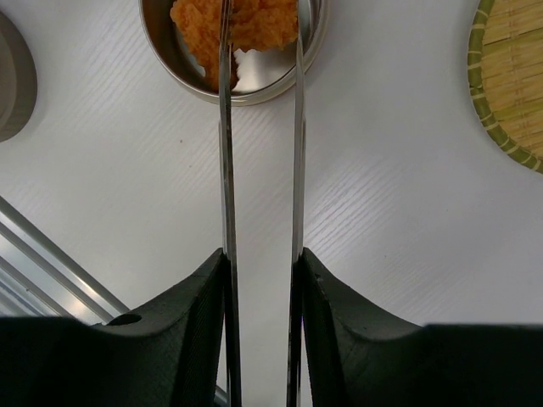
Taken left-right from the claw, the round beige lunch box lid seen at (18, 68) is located 19.0 centimetres to the left.
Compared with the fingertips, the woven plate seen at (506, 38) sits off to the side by 16.0 centimetres to the right.
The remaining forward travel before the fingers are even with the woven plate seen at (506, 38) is 14.4 centimetres.
